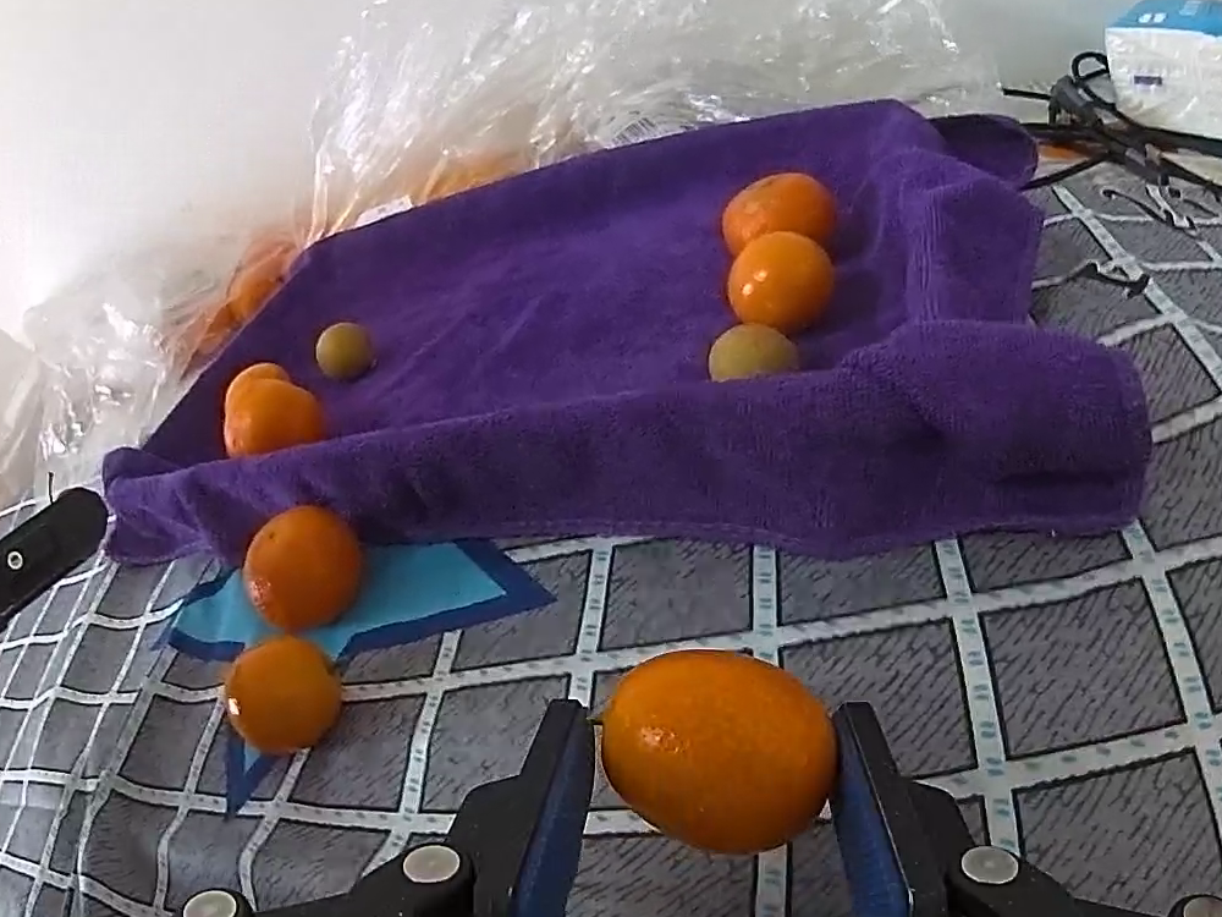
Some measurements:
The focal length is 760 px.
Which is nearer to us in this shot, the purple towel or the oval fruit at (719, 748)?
oval fruit
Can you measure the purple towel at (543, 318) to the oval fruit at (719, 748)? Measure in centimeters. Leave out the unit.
23.2
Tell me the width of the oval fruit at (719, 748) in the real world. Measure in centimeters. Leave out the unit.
3.4
